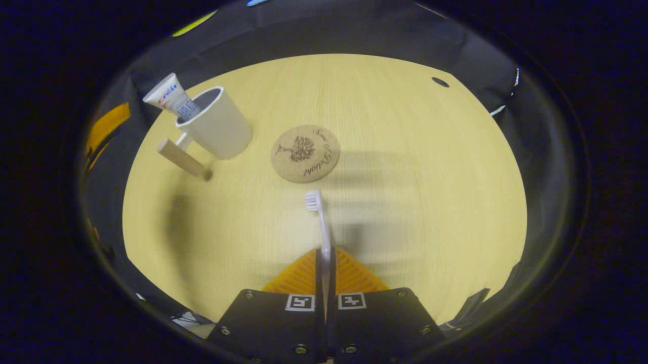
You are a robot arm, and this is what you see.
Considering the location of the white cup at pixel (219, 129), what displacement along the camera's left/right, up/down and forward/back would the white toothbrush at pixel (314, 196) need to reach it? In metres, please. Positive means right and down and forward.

(-0.114, -0.087, -0.005)

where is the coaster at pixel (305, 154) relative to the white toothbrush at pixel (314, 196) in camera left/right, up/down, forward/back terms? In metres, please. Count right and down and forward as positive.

(-0.015, -0.056, +0.044)

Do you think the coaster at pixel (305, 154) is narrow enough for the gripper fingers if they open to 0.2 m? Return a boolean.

true

